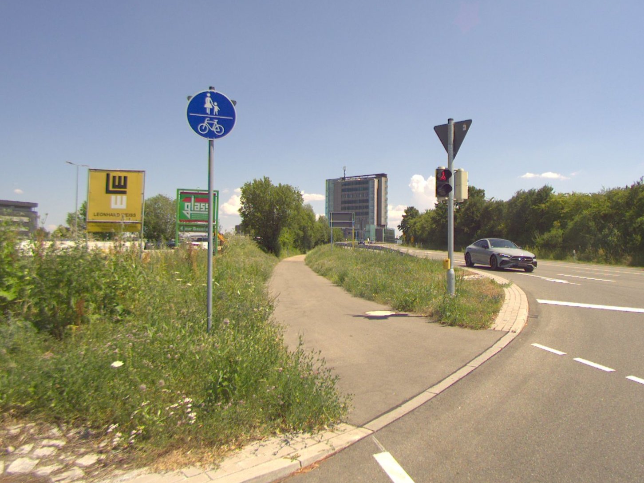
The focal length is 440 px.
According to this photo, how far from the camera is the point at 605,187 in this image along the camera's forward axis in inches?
1743

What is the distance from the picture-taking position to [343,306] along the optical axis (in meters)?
10.1

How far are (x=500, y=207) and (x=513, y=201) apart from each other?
368 centimetres

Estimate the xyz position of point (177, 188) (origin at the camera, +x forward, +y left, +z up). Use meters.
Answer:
(19.48, 6.17, 2.20)

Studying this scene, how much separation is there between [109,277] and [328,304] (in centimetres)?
550

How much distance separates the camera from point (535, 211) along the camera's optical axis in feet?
165

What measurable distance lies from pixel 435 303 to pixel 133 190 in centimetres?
758

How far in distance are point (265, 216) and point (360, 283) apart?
32.9 m

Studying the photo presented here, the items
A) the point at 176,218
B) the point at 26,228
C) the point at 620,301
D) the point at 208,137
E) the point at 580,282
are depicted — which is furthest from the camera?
the point at 176,218

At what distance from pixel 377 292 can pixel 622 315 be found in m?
5.81

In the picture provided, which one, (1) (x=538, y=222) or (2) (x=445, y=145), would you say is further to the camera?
(1) (x=538, y=222)

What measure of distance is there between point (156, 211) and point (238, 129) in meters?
73.7

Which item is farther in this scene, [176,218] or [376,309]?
[176,218]

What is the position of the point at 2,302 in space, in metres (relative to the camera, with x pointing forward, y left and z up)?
(6.79, 4.61, -0.84)

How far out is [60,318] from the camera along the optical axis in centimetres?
553

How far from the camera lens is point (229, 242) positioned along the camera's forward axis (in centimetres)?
2535

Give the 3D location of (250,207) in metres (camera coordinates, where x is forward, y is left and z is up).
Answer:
(50.21, 7.92, 3.61)

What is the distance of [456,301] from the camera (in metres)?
8.08

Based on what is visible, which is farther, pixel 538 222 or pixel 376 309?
pixel 538 222

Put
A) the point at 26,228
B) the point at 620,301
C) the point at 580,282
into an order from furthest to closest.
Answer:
the point at 580,282
the point at 620,301
the point at 26,228

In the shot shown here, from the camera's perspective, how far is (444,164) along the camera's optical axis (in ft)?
27.7

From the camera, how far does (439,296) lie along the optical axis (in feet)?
28.0

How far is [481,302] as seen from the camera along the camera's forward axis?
839cm
